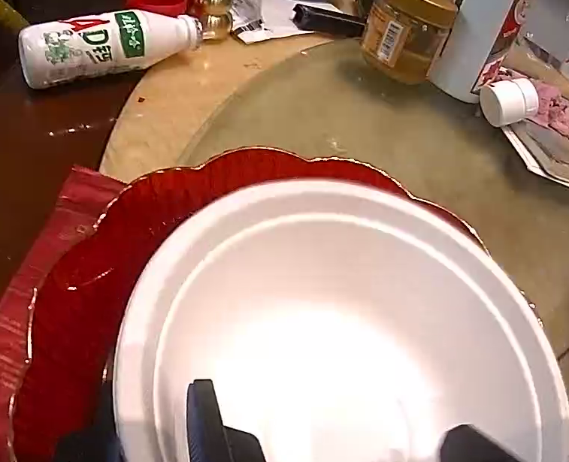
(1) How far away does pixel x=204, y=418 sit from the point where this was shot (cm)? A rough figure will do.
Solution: About 10 cm.
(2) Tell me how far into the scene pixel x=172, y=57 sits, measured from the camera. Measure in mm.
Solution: About 373 mm.
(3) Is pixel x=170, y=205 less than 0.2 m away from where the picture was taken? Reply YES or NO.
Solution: YES.
